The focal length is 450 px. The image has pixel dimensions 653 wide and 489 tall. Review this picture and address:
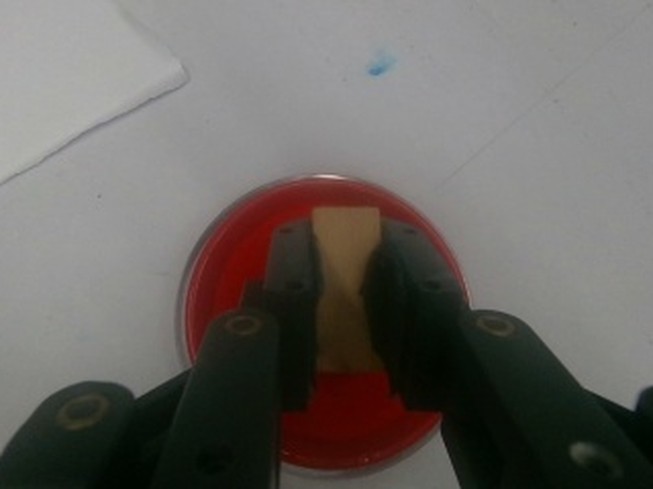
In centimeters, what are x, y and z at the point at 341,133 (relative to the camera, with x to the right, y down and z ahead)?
(0.5, -3.7, 14.8)

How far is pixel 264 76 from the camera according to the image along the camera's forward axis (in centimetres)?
14.9

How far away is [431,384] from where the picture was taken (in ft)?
0.255

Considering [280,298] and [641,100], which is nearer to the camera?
[280,298]

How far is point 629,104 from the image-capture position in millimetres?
174

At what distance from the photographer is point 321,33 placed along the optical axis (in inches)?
6.22

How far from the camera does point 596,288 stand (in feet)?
0.491

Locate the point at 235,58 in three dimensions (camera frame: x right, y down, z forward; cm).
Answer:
(-3.1, -6.3, 14.9)

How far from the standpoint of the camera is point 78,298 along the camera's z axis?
4.68 inches

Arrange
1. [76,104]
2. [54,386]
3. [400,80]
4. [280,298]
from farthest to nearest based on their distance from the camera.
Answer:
[400,80] → [76,104] → [54,386] → [280,298]

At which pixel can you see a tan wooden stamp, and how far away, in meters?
[343,286], 0.092 meters

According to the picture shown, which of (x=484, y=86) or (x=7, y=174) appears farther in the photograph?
(x=484, y=86)

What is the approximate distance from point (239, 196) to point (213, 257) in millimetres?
29

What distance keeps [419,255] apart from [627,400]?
0.105m

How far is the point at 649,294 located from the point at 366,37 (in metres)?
0.132

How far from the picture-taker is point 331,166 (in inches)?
5.67

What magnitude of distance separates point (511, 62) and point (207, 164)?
120 millimetres

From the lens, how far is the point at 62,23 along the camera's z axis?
14.1 cm
